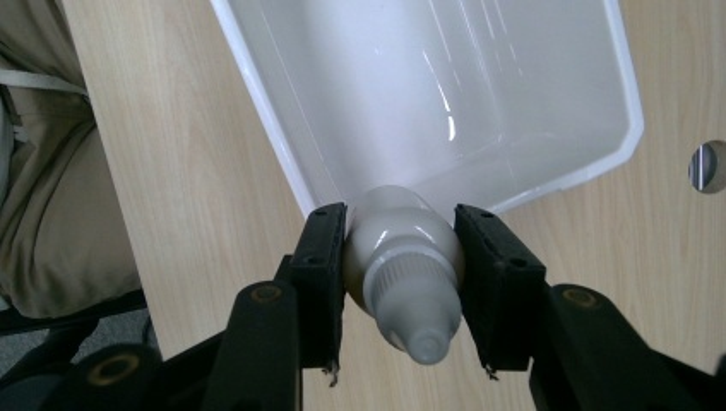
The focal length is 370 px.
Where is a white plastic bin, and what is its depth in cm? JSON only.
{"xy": [464, 100], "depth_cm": 30.8}
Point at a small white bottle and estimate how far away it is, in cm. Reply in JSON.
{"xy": [401, 254], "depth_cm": 8.3}
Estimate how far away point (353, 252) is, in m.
0.09
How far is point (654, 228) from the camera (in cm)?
35.0
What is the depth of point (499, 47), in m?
0.30
